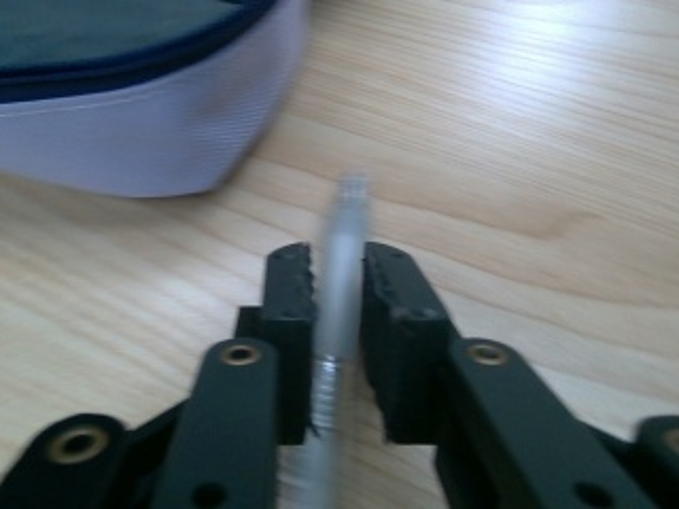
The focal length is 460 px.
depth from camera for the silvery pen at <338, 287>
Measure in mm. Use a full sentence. The camera is separated from the silvery pen at <338, 287> by 96 mm.
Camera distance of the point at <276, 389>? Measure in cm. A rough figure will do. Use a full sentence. From the viewpoint of this photo, the point at <276, 389> is 6 cm away.
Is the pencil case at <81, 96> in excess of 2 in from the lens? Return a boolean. True
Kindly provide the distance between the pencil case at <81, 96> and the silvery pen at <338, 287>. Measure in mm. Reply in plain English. Straight-line distance, the pencil case at <81, 96> to the silvery pen at <338, 287>: 64 mm.
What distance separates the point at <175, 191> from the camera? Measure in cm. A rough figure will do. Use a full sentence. The estimated depth of the point at <175, 191> from the camera is 12 cm.
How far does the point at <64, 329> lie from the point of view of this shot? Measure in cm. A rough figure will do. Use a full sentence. From where the picture was taken, the point at <64, 329> is about 11 cm away.
